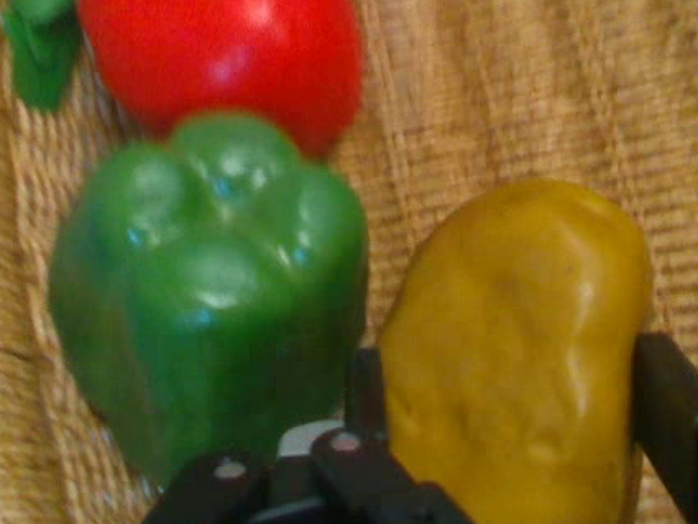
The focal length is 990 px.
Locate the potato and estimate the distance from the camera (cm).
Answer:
[518, 345], 17.5 cm

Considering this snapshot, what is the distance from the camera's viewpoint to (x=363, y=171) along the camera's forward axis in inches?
11.27

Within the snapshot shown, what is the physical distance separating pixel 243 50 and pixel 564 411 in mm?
123

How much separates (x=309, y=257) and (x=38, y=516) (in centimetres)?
8.9

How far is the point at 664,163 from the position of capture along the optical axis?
264 mm

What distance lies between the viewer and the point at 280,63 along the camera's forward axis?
0.807ft

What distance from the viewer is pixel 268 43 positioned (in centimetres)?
24.3

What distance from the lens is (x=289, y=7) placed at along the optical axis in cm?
24.5

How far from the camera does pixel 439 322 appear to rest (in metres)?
0.185

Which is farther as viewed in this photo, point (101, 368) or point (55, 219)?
point (55, 219)

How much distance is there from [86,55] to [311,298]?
132 millimetres

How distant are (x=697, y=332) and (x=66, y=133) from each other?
0.180 metres

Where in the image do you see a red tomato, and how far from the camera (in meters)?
[222,9], 0.242 meters

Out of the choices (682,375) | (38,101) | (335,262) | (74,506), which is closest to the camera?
(682,375)

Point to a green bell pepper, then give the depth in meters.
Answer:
(214, 312), 0.199 meters

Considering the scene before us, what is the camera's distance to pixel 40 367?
0.824 ft

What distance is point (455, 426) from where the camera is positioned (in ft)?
0.580

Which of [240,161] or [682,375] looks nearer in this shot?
[682,375]

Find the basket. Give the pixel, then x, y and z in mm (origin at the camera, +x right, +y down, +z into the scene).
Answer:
(592,50), at (67, -59, 277)

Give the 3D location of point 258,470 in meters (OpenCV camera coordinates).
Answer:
(-0.012, 0.028, 0.134)

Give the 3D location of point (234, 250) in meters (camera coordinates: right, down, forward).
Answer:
(-0.024, -0.002, 0.205)
